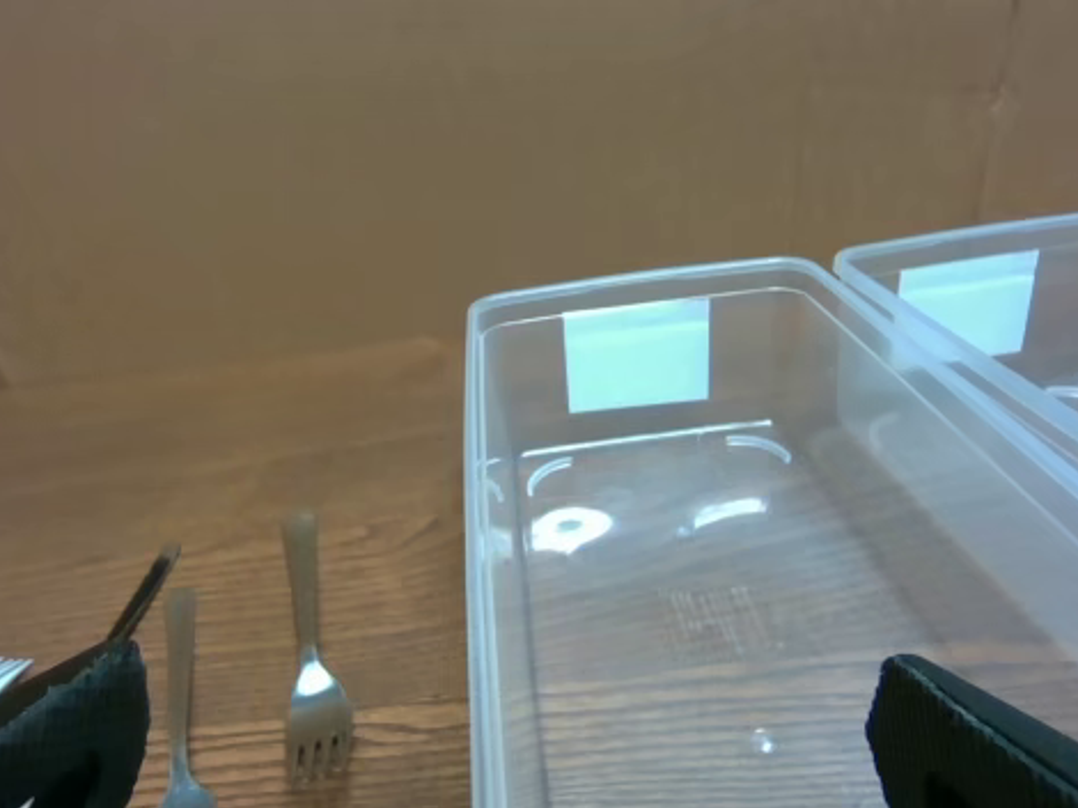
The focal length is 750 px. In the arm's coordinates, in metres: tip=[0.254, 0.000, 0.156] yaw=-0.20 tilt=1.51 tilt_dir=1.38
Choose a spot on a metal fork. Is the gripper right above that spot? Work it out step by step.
Metal fork: at (310, 687)
Going straight down, the gripper lands: below the picture
Offset right in the picture ≈ -0.102 m
Offset up in the picture ≈ 0.144 m
Picture right, in the arm's axes = (cos(yaw), sin(yaw)) = (cos(-0.20), sin(-0.20)) = (0.980, -0.199)
Picture up, in the arm's axes = (-sin(yaw), cos(yaw)) = (0.199, 0.980)
Move = offset right × picture right + offset up × picture up = -0.102 × (0.980, -0.199) + 0.144 × (0.199, 0.980) = (-0.071, 0.161) m
Target = tip + move = (0.254, 0.000) + (-0.071, 0.161) = (0.183, 0.161) m
Length of the move = √((-0.071)² + 0.161²) = 0.176 m
Lined up (within 0.02 m)? 0.176 ≥ 0.02, so no
